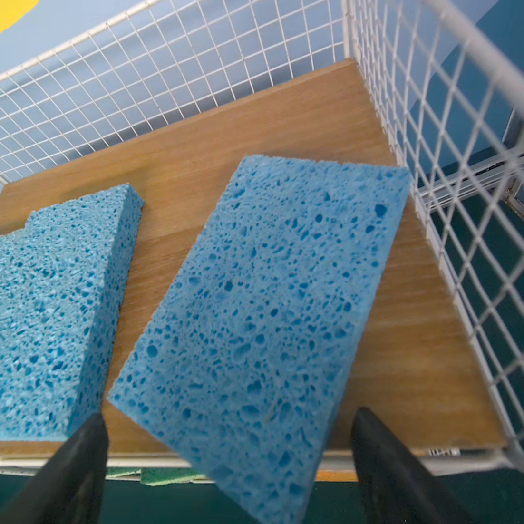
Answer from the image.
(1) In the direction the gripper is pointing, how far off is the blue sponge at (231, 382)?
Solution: About 0.015 m.
